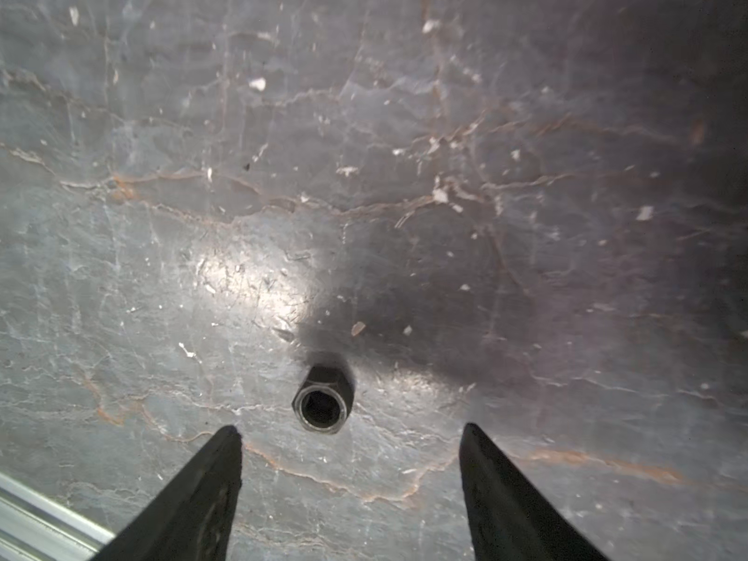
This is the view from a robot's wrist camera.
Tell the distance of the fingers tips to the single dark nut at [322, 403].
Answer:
30 millimetres.
